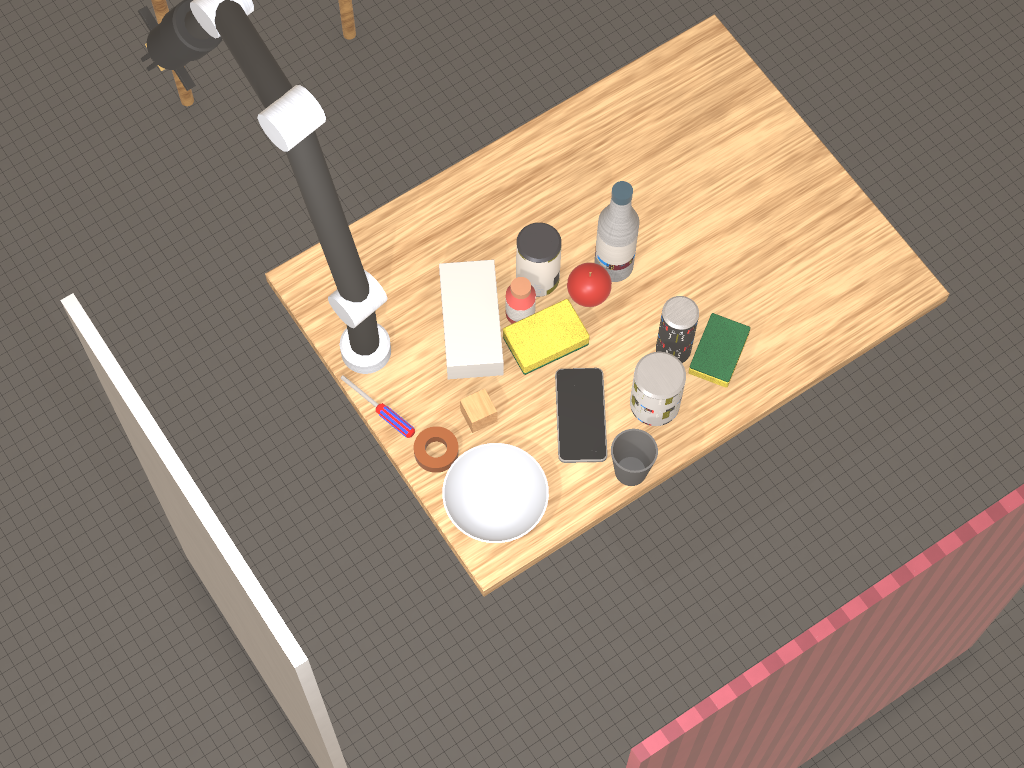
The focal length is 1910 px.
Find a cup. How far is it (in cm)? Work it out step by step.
Position in the image: (633, 456)
Opposite edges: (634, 429), (634, 485)
Apparent span = 485 − 429 = 56 px
Physical span ≈ 8.0 cm
Depth = focal length × physical span / apparent span = 1910 × 8.0 / 56 = 272.9 cm
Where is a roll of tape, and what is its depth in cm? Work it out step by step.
Position in the image: (436, 437)
Opposite edges: (436, 426), (436, 472)
Apparent span = 472 − 426 = 46 px
Physical span ≈ 6.9 cm
Depth = focal length × physical span / apparent span = 1910 × 6.9 / 46 = 286.5 cm
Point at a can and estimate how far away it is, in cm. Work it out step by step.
Position in the image: (657, 388)
Opposite edges: (632, 384), (682, 393)
Apparent span = √((682 − 632)² + (393 − 384)²) = 51 px
Physical span ≈ 7.2 cm
Depth = focal length × physical span / apparent span = 1910 × 7.2 / 51 = 269.6 cm
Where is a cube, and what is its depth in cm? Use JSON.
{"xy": [478, 410], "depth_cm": 276.0}
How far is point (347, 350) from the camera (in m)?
2.80
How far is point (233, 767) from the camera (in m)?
3.51
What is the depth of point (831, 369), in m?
2.84
